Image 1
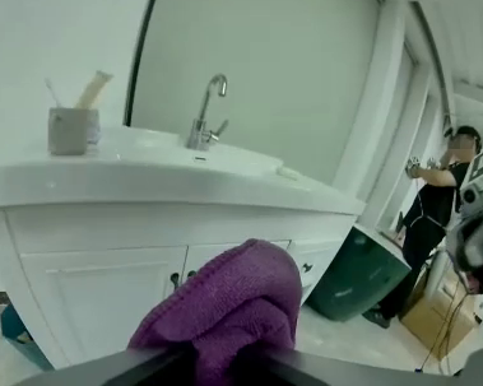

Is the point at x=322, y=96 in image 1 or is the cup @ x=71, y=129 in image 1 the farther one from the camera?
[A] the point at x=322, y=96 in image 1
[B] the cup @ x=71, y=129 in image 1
A

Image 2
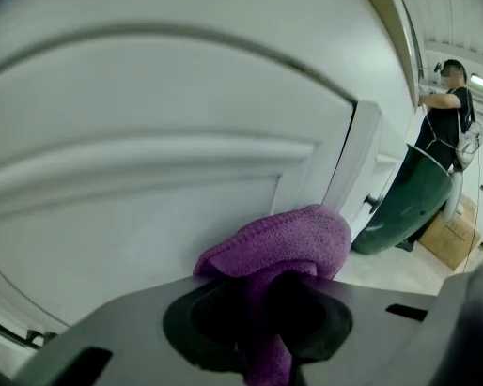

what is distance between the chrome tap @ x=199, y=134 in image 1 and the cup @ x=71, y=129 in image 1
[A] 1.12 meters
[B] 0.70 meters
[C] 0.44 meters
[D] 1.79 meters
C

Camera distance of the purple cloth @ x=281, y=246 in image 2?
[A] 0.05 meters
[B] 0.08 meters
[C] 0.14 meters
B

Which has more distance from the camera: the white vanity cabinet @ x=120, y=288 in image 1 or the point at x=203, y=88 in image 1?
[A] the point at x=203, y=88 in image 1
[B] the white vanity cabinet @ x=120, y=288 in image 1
A

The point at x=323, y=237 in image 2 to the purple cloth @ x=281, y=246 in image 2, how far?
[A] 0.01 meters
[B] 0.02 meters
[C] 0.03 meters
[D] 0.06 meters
C

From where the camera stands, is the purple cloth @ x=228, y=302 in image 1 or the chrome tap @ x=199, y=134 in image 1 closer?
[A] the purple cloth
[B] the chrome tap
A

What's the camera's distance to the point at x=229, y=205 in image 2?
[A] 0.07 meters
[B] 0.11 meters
A

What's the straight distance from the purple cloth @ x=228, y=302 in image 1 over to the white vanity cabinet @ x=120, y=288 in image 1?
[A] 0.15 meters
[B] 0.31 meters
B

